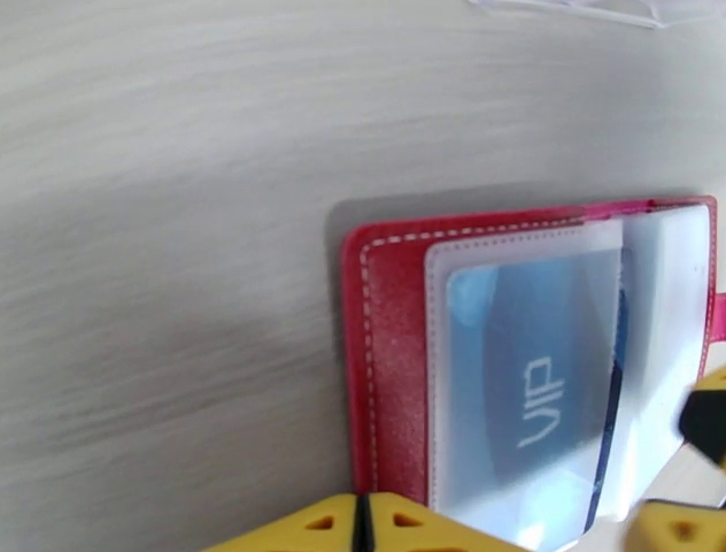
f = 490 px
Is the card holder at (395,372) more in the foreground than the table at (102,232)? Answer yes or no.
no

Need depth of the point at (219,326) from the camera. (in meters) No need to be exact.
0.07 meters

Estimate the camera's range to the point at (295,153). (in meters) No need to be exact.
0.08 meters

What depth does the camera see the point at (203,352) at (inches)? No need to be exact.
3 inches

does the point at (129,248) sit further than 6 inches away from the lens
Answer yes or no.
no

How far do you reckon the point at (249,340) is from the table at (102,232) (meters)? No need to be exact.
0.03 meters

